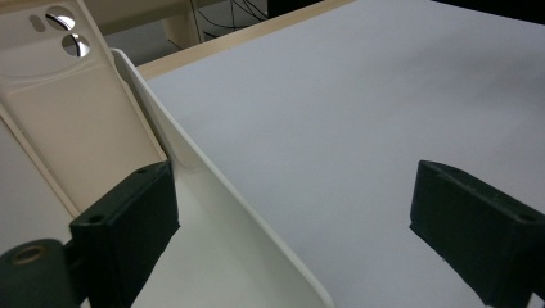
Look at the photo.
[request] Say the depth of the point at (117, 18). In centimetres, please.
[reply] 142.5 centimetres
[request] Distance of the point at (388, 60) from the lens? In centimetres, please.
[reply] 38.9 centimetres
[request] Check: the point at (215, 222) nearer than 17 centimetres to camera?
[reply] no
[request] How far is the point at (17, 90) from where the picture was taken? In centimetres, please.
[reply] 20.6 centimetres
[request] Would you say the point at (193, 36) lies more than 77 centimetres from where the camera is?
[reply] yes
